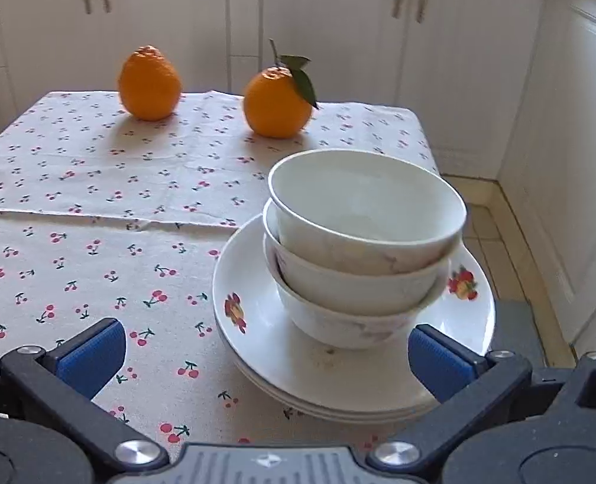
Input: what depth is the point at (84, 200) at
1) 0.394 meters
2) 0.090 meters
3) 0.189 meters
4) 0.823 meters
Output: 1
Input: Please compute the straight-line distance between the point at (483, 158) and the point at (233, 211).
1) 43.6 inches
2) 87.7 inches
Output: 1
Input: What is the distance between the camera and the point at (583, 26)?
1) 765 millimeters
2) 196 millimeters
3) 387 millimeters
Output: 1
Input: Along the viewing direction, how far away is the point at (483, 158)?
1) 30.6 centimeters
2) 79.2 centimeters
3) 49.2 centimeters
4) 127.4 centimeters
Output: 4
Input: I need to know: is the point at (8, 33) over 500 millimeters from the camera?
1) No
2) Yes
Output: 2
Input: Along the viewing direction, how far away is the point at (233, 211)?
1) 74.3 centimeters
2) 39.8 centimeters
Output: 2
